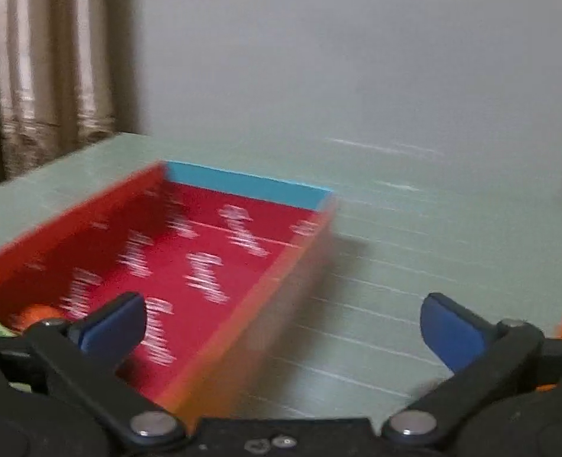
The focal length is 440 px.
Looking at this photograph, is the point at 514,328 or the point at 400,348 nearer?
the point at 514,328

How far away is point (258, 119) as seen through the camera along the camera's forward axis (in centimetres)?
62.4

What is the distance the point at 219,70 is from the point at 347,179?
0.27 metres

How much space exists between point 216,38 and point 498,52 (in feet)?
1.30

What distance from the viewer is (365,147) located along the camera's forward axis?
1.856 ft

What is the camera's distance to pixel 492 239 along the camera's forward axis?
38.1 centimetres

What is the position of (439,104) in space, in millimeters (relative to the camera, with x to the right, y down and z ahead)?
(193, -149, 497)

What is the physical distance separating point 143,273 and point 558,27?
0.50m

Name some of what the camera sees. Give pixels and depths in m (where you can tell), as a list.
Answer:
- small orange fruit (37, 314)
- green checked tablecloth (444, 265): 0.345 m
- shallow cardboard box (202, 259): 0.348 m

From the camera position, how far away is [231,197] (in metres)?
0.38

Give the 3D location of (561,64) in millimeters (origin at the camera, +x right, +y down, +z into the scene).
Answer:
(324, -183, 406)

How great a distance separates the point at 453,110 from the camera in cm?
49.2

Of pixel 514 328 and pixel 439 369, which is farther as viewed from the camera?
pixel 439 369

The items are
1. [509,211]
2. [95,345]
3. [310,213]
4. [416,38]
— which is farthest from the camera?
[416,38]

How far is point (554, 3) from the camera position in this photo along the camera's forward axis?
38.0 centimetres

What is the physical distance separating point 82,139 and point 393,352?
25.56 inches

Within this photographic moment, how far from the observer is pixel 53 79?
2.092 feet

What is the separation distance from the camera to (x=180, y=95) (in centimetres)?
67.3
